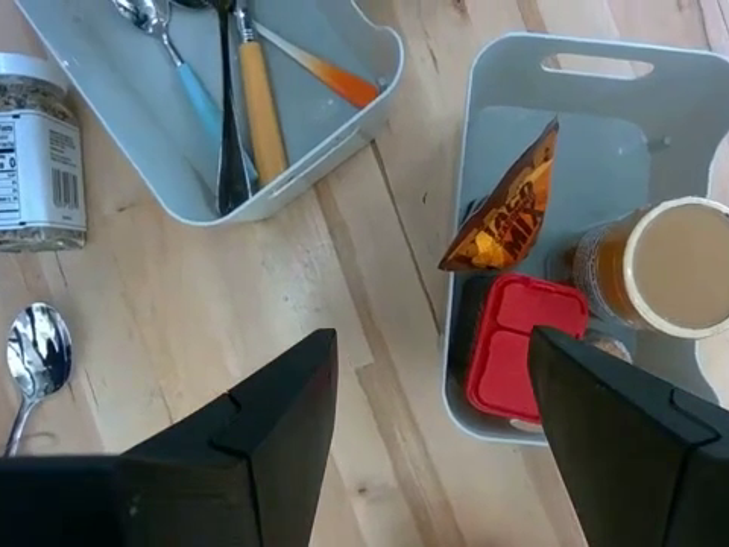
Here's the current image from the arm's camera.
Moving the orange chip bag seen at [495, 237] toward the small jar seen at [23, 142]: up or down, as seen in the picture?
up

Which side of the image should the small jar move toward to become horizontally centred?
right

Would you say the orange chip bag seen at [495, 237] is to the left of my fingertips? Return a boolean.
false

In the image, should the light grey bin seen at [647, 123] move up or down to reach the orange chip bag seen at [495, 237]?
down

